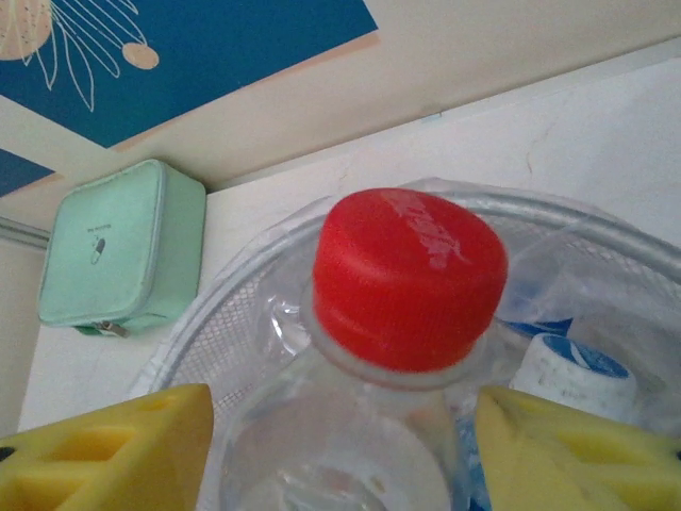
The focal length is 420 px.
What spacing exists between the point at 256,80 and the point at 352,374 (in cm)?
43.3

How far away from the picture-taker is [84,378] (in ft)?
2.200

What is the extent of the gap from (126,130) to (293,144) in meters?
0.217

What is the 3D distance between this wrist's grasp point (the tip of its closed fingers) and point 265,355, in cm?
13.4

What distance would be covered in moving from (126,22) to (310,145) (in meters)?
0.255

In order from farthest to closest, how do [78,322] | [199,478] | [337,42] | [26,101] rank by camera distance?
[78,322], [26,101], [337,42], [199,478]

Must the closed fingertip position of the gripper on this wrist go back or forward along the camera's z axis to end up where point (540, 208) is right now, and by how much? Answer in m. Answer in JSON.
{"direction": "forward", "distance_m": 0.046}

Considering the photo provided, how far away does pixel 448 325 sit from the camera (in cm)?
8.2

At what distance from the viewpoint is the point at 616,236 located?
0.130m

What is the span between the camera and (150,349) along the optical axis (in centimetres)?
61.3

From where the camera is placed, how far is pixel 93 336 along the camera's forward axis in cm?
69.0

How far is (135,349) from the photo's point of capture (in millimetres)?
630

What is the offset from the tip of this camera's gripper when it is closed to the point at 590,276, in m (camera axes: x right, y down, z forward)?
(0.087, -0.026, 0.052)

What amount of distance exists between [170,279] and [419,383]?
521 millimetres

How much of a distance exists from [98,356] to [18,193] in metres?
0.309

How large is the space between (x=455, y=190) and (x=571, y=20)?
35.4 centimetres

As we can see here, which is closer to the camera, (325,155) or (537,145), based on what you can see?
(537,145)

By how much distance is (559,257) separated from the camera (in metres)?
0.148

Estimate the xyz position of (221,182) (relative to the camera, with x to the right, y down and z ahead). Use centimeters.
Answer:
(-18.5, -11.6, 66.4)

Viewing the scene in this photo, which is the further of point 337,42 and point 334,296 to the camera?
point 337,42

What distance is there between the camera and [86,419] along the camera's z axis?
0.073 m

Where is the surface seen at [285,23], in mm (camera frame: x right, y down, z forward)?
(-49, -217, 389)

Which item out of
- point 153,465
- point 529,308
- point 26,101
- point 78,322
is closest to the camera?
point 153,465

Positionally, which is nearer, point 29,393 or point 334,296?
point 334,296

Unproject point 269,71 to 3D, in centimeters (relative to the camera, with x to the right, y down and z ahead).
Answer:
(-7.4, -19.7, 44.6)

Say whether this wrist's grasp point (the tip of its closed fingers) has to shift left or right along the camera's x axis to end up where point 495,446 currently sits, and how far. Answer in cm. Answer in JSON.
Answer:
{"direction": "right", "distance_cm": 3.0}

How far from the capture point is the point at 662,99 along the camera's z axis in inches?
14.87
